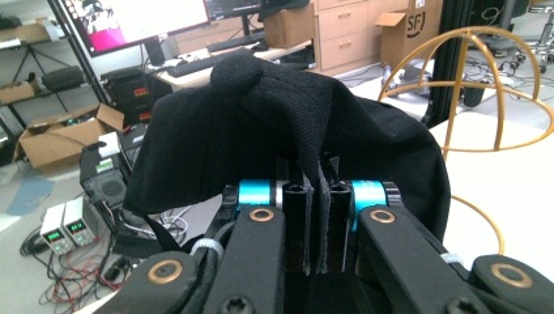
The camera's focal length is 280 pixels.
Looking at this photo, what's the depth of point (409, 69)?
2169 mm or so.
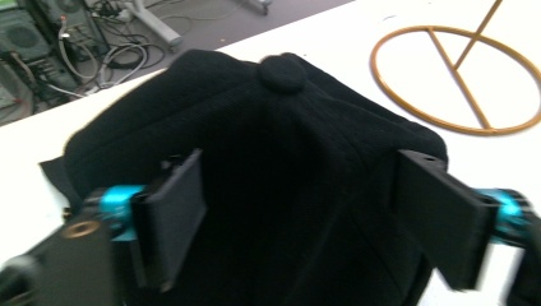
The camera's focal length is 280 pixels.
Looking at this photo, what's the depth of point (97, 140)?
107 mm or so.
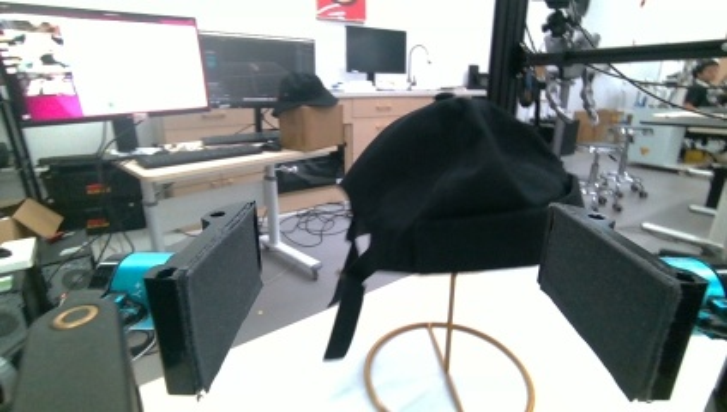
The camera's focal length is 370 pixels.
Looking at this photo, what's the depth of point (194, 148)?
1549 mm or so.
